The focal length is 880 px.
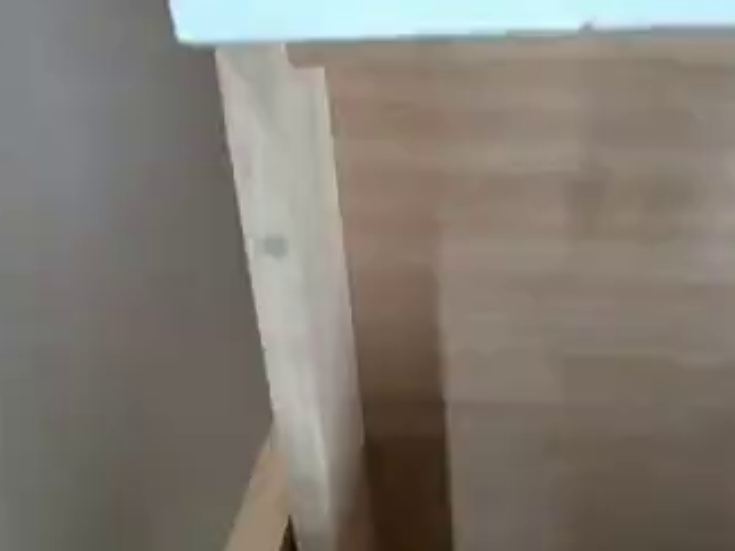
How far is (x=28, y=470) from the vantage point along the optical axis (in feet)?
1.328

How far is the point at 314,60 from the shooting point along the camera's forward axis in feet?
0.589

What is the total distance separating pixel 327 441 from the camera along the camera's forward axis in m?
0.180

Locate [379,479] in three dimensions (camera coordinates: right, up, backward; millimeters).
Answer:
(3, -54, -231)

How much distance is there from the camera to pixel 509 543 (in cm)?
23.3

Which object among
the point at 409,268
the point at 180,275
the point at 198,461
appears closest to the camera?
the point at 409,268

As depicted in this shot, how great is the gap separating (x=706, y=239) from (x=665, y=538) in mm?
85

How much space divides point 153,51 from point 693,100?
200mm

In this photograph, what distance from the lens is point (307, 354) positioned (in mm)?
168

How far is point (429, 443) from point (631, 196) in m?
0.081

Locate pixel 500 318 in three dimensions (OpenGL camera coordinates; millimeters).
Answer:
(33, -11, -214)

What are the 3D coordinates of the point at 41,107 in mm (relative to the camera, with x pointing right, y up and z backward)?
(-115, 59, -336)

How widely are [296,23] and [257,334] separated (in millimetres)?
258

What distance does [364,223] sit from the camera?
207mm

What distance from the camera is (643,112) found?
19.1cm

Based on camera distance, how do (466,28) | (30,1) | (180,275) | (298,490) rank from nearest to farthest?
(466,28)
(298,490)
(30,1)
(180,275)

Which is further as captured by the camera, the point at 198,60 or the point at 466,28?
the point at 198,60

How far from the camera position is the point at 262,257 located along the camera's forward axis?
16.1 cm

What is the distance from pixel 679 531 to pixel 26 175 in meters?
0.264

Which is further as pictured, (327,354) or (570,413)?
(570,413)

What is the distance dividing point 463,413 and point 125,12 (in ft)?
0.618

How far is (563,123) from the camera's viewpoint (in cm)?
19.3

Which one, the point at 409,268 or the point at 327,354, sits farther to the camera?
the point at 409,268
